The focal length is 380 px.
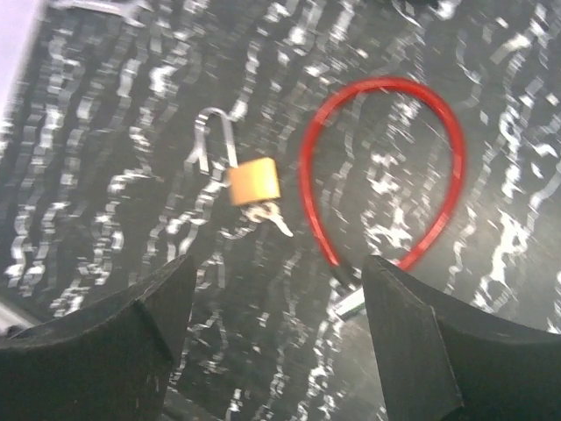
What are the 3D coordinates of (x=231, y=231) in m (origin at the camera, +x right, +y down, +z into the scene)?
(-0.057, 0.024, 0.449)

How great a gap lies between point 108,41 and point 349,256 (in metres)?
0.44

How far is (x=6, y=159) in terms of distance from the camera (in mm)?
582

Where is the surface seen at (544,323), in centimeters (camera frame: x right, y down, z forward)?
(24.2, 10.3, 34.1)

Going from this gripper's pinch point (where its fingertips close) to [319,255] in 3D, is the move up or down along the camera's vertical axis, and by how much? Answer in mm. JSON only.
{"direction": "down", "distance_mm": 30}

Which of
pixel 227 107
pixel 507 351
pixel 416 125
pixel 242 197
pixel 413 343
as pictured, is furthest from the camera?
pixel 227 107

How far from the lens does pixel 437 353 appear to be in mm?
78

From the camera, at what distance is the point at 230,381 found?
1.432ft

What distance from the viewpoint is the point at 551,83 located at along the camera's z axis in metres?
0.35

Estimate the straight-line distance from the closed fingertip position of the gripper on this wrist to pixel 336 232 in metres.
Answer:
0.27

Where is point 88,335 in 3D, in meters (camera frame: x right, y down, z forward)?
(-0.037, 0.024, 0.073)

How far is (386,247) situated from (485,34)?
0.769 feet

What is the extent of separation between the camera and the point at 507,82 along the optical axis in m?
0.36

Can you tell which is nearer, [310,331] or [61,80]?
[310,331]

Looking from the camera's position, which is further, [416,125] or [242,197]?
[242,197]

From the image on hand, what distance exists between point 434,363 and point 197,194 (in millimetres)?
413

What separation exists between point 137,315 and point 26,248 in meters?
0.58

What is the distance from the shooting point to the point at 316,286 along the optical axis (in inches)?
16.22

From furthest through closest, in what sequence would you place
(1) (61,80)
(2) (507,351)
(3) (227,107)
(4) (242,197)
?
(1) (61,80), (3) (227,107), (4) (242,197), (2) (507,351)

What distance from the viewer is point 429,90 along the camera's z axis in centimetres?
38.1

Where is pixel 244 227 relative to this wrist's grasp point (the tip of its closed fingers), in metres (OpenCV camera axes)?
(-0.036, 0.001, 0.295)

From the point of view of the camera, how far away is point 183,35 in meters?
0.49

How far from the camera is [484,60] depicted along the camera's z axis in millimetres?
374

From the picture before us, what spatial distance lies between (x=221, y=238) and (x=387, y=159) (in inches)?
8.22

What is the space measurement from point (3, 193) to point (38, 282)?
0.15 metres

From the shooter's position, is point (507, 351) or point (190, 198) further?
point (190, 198)

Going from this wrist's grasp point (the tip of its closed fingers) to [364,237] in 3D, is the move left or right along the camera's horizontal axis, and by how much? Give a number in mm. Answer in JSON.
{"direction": "right", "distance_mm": 94}
